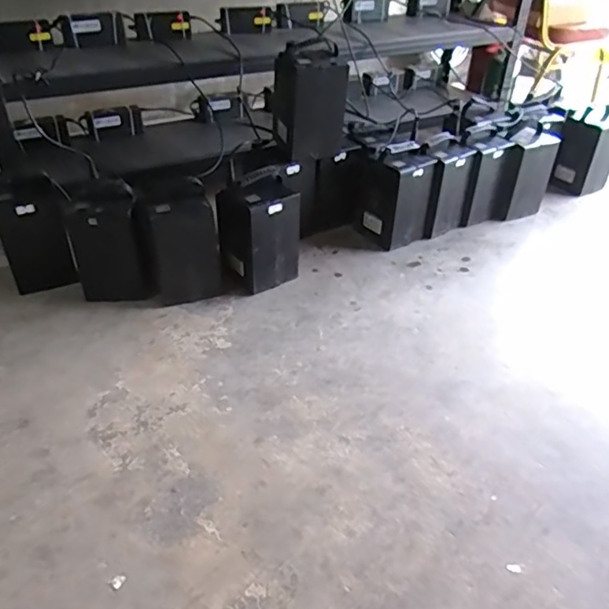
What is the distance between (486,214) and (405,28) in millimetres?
868

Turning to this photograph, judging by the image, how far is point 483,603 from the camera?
0.87m

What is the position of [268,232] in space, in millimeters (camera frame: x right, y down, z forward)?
(-91, -183, 1419)

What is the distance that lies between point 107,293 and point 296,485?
729 mm

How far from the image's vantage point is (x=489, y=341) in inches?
54.46

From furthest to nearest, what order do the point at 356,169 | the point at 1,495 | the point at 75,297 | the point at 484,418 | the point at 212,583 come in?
1. the point at 356,169
2. the point at 75,297
3. the point at 484,418
4. the point at 1,495
5. the point at 212,583

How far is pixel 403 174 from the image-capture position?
157.0 centimetres

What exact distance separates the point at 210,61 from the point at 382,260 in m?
0.75

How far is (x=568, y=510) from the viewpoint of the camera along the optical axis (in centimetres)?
100.5

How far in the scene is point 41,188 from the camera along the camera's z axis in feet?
4.85

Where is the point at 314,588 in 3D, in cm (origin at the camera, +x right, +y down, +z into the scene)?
(1.6, 45.1, 88.4)

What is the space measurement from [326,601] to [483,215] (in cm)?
132.9

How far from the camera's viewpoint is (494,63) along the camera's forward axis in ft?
7.27

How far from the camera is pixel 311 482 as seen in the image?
1.04 metres

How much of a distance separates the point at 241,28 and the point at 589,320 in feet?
4.79

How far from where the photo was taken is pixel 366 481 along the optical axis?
104.7 centimetres

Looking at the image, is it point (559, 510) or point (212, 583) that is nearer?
point (212, 583)

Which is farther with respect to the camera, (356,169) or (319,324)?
(356,169)

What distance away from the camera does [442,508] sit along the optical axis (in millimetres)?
1001

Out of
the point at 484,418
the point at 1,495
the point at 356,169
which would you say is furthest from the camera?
the point at 356,169

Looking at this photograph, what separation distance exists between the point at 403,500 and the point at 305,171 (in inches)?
38.12

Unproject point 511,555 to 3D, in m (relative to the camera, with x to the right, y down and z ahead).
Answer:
(0.344, 0.419, 0.931)

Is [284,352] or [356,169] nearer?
[284,352]
